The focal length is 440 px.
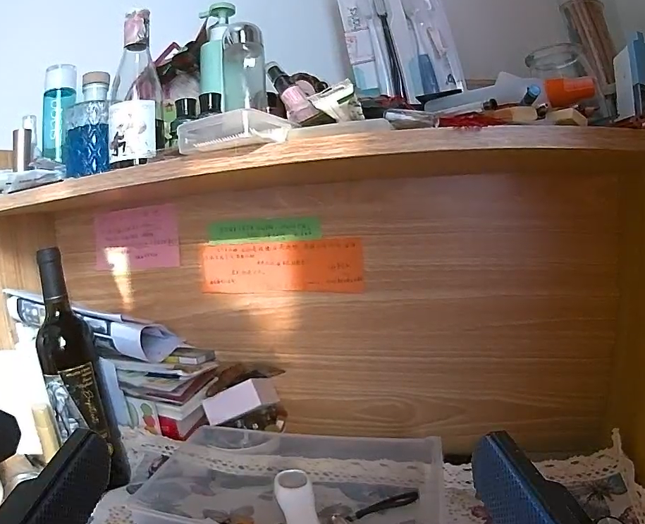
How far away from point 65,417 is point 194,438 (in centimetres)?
14.7

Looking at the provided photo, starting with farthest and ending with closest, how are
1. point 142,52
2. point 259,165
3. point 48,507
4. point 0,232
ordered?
point 0,232 > point 142,52 > point 259,165 > point 48,507

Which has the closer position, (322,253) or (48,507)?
(48,507)

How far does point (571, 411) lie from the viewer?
454 mm

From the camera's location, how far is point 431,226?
1.557 feet

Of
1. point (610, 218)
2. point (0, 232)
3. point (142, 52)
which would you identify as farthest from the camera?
point (0, 232)

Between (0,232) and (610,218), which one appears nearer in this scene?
(610,218)

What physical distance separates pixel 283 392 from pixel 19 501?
19.15 inches

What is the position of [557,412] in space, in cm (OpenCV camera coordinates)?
(29.6, 17.5, 45.9)

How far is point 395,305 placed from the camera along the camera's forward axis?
495 mm

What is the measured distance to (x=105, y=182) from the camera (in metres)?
0.315

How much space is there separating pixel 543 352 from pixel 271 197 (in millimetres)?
371

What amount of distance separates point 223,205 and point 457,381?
0.354 metres

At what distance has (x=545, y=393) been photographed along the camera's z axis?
1.513ft

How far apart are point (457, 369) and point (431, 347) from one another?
1.66 inches

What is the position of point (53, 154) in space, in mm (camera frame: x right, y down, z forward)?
(-324, -142, 450)

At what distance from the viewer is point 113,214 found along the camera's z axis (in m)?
0.559

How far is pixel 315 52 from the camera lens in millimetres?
496

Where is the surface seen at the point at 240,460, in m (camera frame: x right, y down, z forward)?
(-0.090, 0.220, 0.441)

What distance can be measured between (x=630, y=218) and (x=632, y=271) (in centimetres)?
5.8

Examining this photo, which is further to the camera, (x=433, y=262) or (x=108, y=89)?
(x=433, y=262)

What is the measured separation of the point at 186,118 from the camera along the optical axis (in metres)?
0.390

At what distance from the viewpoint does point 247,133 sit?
267 millimetres
